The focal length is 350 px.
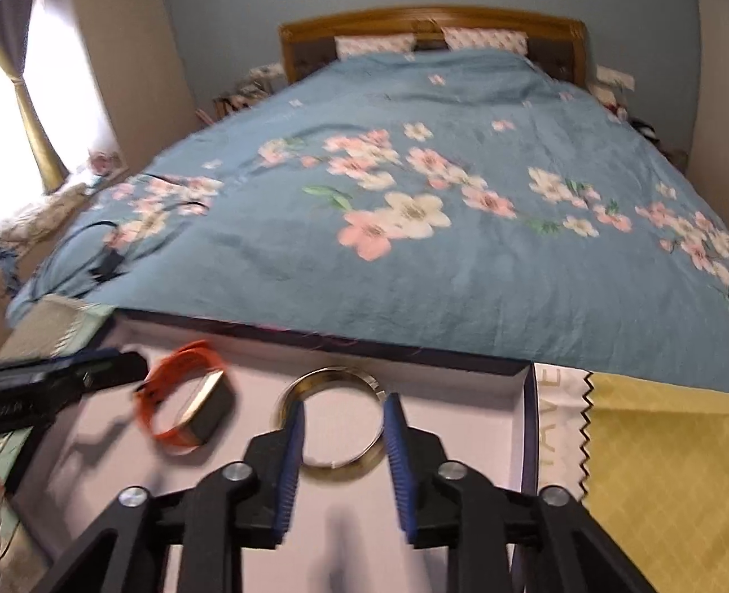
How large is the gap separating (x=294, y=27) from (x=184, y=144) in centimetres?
134.3

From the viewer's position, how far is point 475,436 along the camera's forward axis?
161 mm

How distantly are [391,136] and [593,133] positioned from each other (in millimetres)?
648

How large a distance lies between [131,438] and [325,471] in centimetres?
13.4

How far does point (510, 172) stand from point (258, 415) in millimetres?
620

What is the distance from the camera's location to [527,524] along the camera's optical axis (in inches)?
2.41

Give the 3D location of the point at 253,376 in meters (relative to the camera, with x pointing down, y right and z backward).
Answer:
(0.049, -0.069, -0.203)

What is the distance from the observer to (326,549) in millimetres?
126

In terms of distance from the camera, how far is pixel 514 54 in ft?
4.183

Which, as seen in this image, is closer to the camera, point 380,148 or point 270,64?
point 380,148

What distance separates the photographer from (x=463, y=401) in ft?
0.574

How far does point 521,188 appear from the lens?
550 millimetres

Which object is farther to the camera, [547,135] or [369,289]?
[547,135]

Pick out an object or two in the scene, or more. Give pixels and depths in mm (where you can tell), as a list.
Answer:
- box (521, 417): 152 mm
- bangle (335, 423)
- blue floral cover (453, 225): 420 mm
- watch (188, 403)
- yellow cloth (679, 440)

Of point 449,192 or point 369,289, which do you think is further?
point 449,192

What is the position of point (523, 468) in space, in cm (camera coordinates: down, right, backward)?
(7.4, 7.2, -12.9)

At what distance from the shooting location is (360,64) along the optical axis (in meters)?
1.481

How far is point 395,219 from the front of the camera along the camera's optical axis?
16.75 inches
